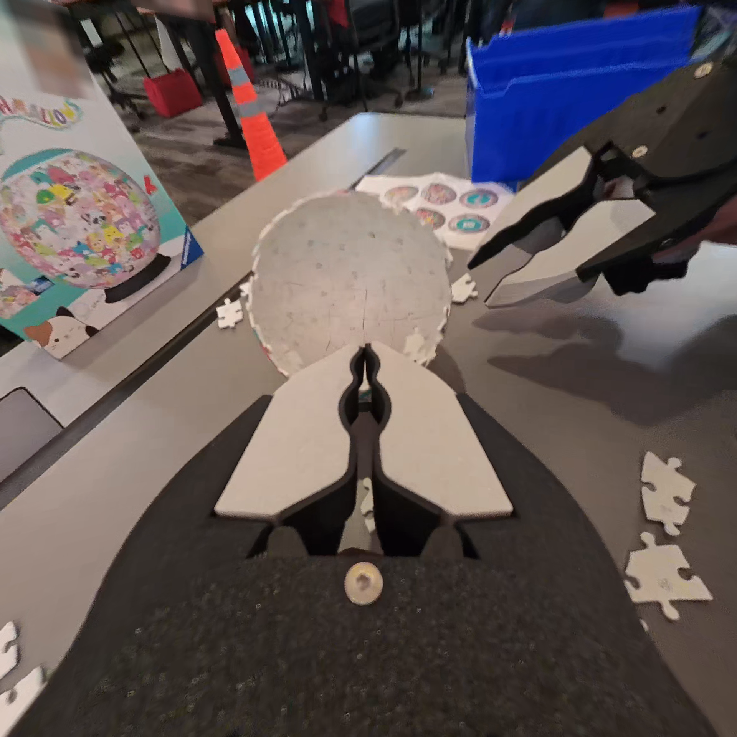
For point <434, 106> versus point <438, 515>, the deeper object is point <434, 106>.
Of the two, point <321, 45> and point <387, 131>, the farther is point <321, 45>.
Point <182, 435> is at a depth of 9.5 inches.
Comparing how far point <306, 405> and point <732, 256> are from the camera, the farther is point <732, 256>.
